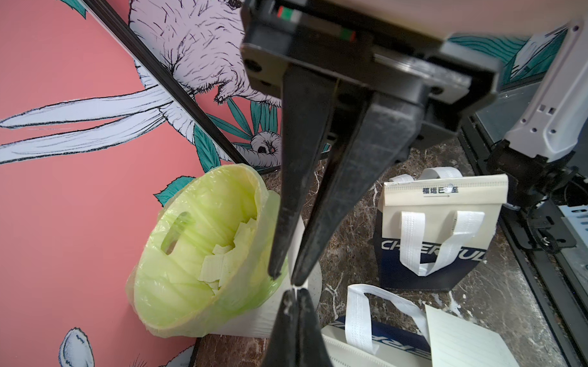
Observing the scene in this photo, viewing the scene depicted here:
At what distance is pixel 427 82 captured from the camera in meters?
0.078

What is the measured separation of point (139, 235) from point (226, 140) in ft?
1.384

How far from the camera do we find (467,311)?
379 mm

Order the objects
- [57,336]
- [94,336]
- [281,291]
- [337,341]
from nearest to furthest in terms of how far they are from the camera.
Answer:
[337,341] → [281,291] → [57,336] → [94,336]

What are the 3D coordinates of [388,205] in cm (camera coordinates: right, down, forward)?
(11.7, 2.5, 26.9)

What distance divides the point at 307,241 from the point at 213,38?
2.117ft

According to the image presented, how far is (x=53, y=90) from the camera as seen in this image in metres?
0.449

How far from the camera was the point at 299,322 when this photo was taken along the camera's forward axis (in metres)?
0.075

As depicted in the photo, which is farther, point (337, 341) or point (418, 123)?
point (337, 341)

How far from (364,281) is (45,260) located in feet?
2.046

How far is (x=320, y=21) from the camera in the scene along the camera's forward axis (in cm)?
7.5

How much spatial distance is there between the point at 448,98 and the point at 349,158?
0.048 metres

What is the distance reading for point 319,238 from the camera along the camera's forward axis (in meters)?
0.090

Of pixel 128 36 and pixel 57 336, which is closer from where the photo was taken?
pixel 57 336

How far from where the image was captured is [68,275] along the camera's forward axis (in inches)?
16.65

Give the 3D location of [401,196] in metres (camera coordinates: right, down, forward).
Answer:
(0.129, 0.014, 0.260)

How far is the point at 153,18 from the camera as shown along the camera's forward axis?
54.3cm

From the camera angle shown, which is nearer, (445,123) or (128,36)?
(445,123)

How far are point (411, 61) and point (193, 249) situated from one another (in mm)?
515

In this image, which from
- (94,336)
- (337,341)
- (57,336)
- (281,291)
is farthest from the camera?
(94,336)

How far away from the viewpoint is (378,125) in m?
0.075

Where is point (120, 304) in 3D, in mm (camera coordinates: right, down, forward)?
(-386, 253, 485)
